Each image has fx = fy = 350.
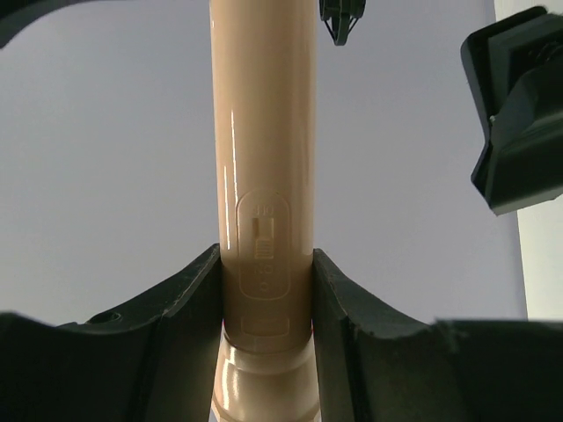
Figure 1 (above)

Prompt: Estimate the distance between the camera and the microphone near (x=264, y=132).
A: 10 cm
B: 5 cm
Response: A

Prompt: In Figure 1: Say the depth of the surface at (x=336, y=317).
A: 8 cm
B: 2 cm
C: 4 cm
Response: A

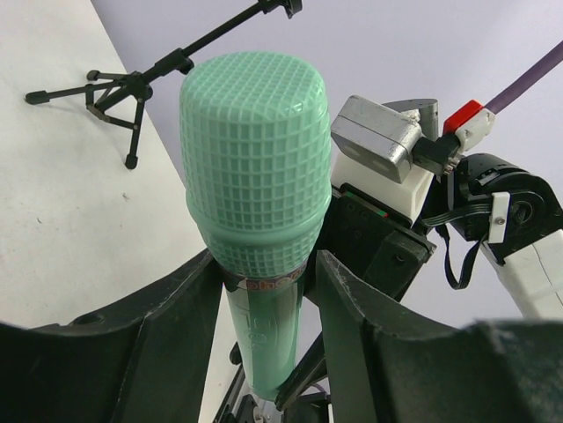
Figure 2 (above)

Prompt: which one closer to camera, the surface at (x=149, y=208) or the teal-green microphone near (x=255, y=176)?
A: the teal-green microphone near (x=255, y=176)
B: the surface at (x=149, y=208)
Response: A

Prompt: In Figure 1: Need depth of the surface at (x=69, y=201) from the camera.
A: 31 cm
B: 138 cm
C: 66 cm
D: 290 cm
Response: C

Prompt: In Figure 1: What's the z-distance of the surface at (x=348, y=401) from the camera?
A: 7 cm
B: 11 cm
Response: A

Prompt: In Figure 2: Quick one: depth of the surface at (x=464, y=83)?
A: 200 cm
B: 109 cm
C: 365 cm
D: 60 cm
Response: D

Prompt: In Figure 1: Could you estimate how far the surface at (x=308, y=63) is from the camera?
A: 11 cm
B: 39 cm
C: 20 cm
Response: A

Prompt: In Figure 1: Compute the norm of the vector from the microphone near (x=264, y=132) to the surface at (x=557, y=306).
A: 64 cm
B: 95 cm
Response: A

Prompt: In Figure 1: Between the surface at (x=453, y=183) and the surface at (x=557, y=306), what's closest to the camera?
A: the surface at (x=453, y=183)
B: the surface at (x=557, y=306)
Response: B

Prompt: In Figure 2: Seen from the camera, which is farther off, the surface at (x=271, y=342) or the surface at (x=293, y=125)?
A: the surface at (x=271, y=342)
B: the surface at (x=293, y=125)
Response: A

